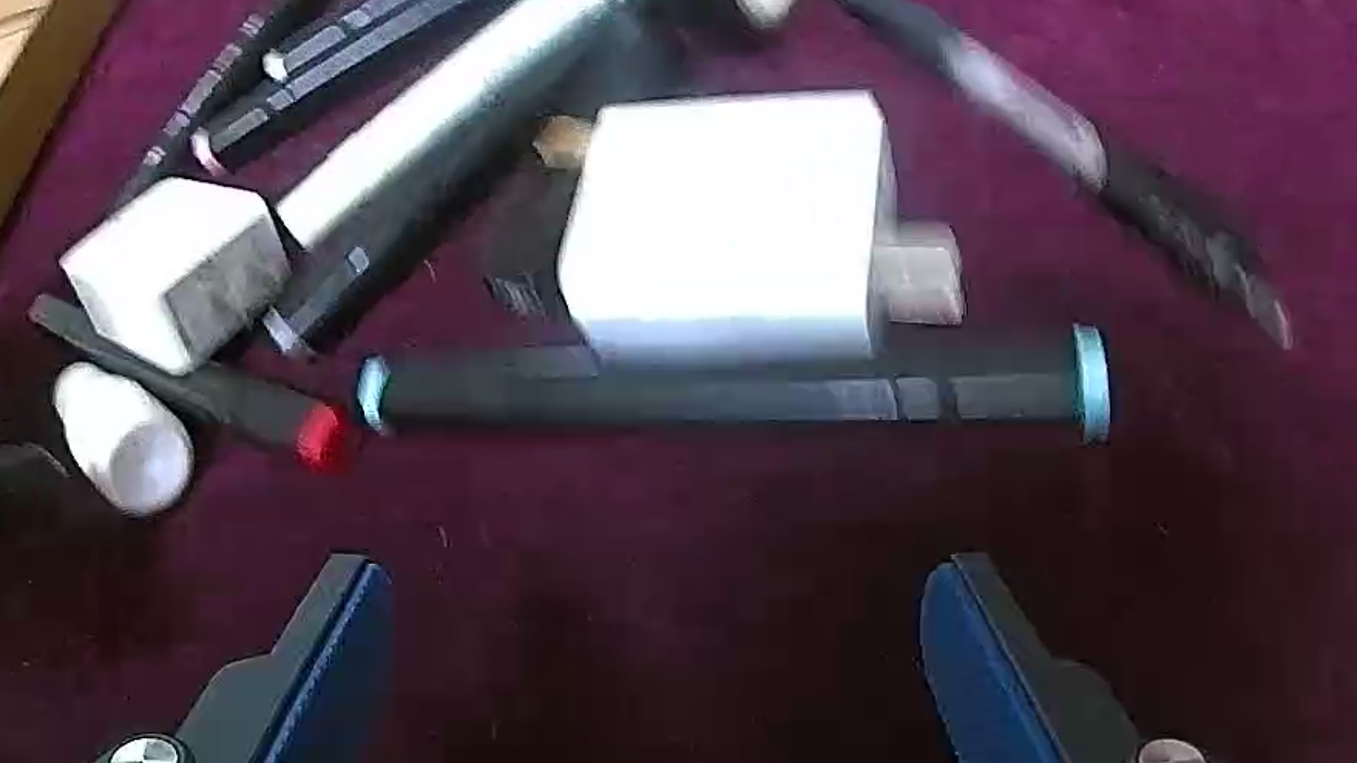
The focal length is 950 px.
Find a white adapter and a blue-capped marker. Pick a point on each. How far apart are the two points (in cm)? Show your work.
White adapter: at (735, 230), depth ≈ 16.6 cm
Blue-capped marker: at (735, 393), depth ≈ 16.7 cm
Difference in the image plane ≈ 2.9 cm
Depth difference = 16.7 - 16.6 = 0.1 cm
Total distance = √(difference in the image plane² + depth difference²) = √(2.9² + 0.1²) = 2.9 cm
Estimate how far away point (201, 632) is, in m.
0.193
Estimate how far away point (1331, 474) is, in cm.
13.3
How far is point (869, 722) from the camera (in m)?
0.143
